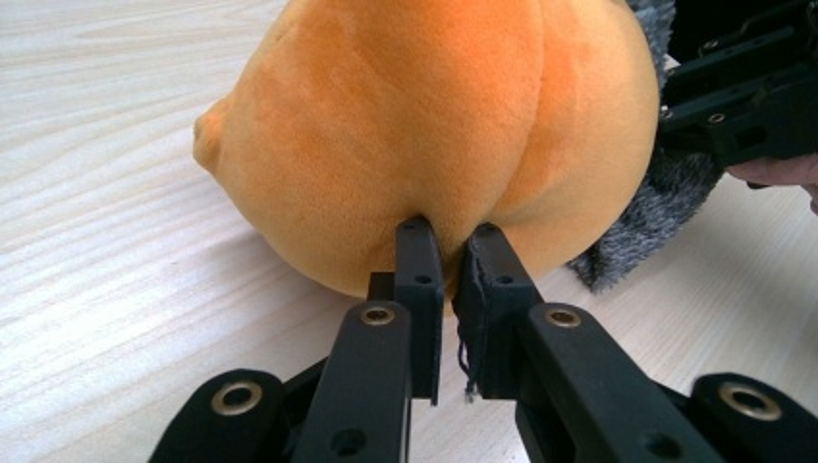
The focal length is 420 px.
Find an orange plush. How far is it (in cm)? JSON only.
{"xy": [456, 110], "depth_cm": 10.2}
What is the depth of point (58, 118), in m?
0.174
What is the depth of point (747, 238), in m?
0.256
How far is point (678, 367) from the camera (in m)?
0.187
